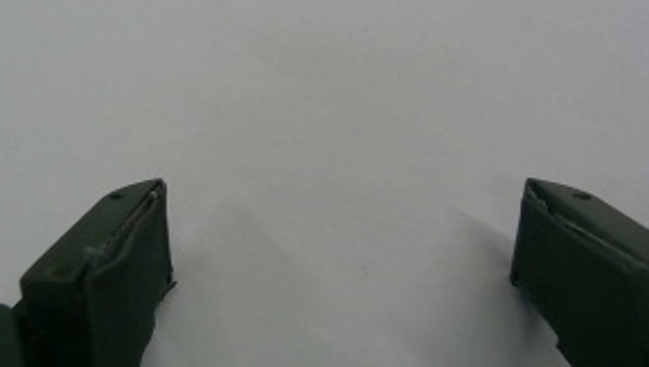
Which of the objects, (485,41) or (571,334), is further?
(485,41)

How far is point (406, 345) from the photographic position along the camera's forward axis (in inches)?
3.90

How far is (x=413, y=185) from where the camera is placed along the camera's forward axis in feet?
0.382

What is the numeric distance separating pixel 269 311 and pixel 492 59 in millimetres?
92

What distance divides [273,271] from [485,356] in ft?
0.151

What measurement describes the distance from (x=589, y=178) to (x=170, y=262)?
0.098 metres

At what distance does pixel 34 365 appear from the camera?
0.202 feet

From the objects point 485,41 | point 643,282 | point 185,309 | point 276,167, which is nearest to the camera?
point 643,282

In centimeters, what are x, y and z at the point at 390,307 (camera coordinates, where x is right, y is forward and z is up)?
(1.4, 10.3, -2.6)

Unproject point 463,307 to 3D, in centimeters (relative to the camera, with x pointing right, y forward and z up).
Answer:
(2.9, 10.3, -2.6)

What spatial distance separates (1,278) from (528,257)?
107 millimetres

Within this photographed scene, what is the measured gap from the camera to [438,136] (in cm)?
12.4

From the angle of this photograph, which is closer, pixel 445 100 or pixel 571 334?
pixel 571 334

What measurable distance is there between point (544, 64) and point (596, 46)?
1.8cm

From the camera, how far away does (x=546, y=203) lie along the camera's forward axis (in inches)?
3.38

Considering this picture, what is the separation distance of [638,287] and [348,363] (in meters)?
0.053

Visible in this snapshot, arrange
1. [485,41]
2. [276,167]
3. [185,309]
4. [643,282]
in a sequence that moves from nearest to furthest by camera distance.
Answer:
1. [643,282]
2. [185,309]
3. [276,167]
4. [485,41]

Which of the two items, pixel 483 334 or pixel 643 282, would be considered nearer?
pixel 643 282

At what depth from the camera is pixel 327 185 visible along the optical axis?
11.6 centimetres

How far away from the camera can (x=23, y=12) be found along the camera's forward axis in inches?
5.61

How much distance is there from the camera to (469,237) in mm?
110

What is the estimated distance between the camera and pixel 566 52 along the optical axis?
0.460ft

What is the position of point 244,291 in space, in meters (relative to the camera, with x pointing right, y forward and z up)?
(-0.017, 0.102, -0.023)
